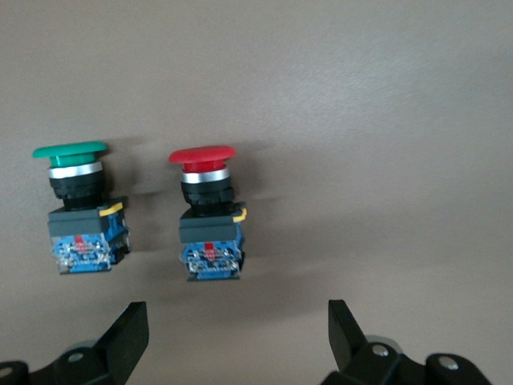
1. Told to pick the object farther left in the photo, which should the robot choose: the red button at [206, 209] or the green button at [79, 204]? Format: JSON
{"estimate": "the green button"}
2. Which side of the image centre has room free of the green button at [79, 204], left or right? Format: JSON
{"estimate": "right"}
